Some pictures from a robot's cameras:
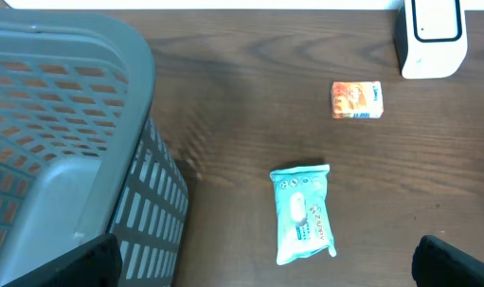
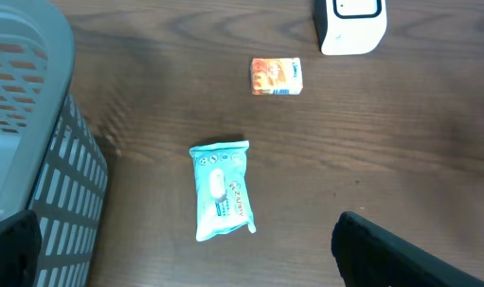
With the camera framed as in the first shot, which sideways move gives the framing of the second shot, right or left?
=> right
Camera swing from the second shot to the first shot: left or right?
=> left
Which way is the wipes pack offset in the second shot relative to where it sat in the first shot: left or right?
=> left
